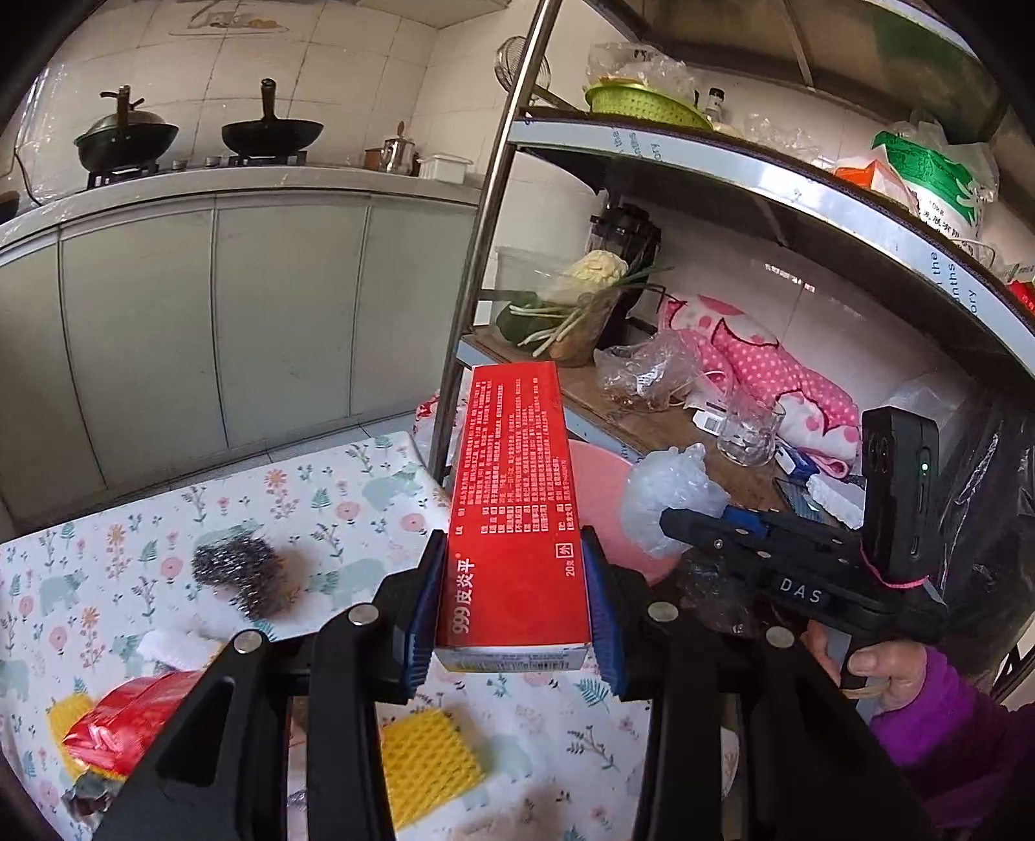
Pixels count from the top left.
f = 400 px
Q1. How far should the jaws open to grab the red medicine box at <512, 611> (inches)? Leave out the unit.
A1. 1.6

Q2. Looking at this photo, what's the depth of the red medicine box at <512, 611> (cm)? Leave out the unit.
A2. 10.0

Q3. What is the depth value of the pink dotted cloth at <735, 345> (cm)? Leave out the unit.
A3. 62.3

